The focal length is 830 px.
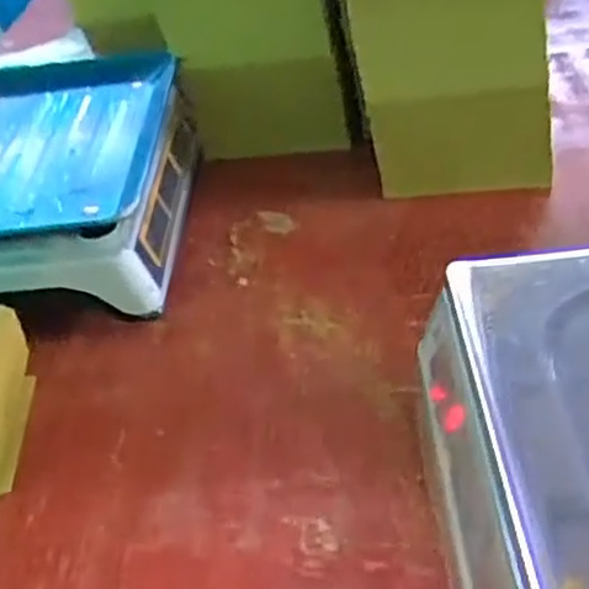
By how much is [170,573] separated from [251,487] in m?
0.075

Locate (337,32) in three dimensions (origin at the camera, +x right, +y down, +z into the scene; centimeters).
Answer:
(4.2, -25.8, 81.3)

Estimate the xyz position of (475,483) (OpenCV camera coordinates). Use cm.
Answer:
(9.5, 9.9, 43.3)

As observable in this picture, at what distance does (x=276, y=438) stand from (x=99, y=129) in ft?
1.322

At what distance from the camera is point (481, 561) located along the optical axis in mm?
412

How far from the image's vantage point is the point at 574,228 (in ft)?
2.424

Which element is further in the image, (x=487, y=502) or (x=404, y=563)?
(x=404, y=563)

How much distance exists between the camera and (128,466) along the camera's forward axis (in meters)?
0.568

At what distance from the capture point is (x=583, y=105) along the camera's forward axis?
889 millimetres

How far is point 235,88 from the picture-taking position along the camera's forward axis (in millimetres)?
856

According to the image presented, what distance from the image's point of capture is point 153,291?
0.653m

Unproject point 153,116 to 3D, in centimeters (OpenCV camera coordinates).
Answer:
(-13.3, -16.8, 78.2)

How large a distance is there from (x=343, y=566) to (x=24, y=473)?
0.760ft

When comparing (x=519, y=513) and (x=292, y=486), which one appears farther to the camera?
(x=292, y=486)

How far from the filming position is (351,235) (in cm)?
75.2

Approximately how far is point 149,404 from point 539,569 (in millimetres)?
329

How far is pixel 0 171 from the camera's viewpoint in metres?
0.807

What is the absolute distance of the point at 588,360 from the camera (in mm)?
455

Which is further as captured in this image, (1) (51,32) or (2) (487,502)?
(1) (51,32)

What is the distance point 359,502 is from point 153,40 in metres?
0.715

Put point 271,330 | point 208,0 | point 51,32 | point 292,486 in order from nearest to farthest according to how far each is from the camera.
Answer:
point 292,486
point 271,330
point 208,0
point 51,32

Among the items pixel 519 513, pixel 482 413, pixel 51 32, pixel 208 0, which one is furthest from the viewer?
pixel 51 32

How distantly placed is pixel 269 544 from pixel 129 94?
19.74 inches
